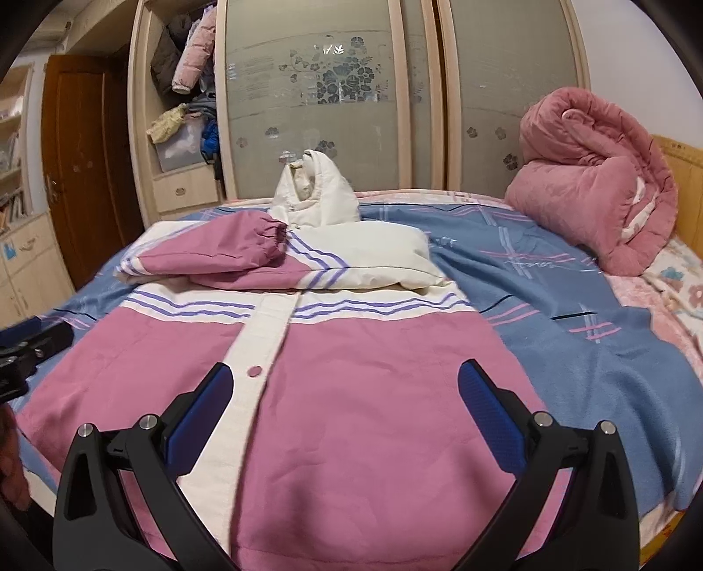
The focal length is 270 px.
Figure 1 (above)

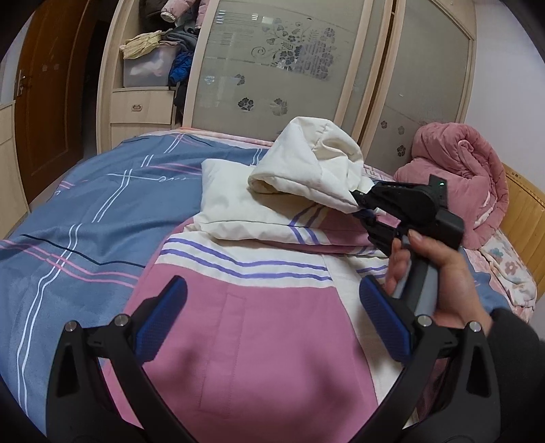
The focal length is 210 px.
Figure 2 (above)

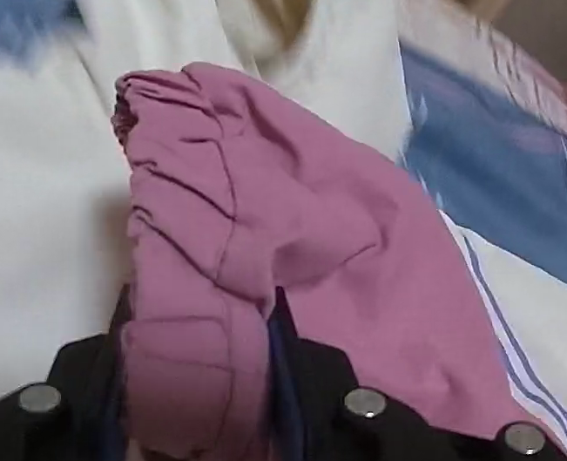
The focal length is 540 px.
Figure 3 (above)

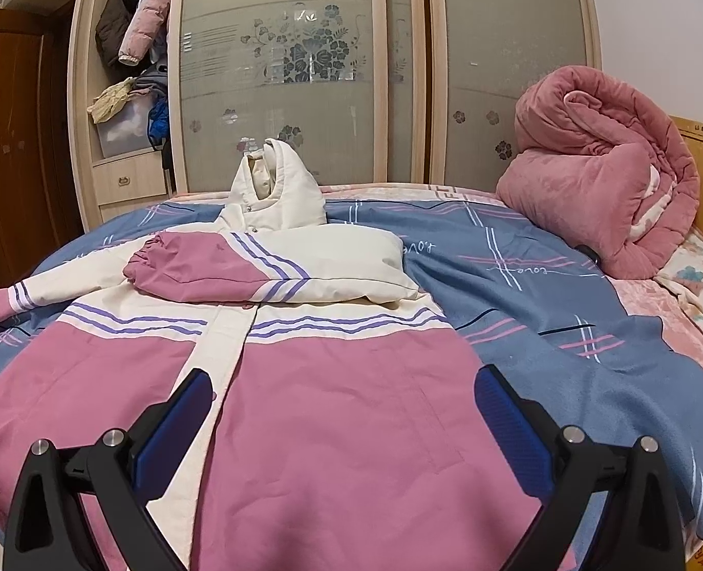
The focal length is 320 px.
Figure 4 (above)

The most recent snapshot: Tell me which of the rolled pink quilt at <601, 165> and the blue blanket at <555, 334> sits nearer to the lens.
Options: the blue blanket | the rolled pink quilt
the blue blanket
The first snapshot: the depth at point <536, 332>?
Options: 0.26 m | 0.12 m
0.26 m
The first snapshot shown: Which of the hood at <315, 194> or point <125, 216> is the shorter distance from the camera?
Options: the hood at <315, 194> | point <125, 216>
the hood at <315, 194>
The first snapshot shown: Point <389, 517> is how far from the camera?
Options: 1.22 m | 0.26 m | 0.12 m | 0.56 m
0.12 m
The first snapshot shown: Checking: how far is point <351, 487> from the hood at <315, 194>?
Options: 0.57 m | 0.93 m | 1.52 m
0.57 m
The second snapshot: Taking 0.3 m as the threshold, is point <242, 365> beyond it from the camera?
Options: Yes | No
No
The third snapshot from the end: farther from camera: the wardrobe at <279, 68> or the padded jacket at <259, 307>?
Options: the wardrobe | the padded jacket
the wardrobe
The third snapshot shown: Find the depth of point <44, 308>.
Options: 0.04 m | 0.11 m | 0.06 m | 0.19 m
0.19 m
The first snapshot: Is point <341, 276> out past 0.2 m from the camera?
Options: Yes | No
Yes
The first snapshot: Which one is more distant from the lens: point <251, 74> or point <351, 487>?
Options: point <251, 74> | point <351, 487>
point <251, 74>
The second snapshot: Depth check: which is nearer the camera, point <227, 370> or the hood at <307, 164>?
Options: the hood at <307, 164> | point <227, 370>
point <227, 370>
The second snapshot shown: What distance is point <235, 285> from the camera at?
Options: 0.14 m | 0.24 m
0.24 m
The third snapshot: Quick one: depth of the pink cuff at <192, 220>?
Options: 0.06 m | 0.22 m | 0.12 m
0.12 m
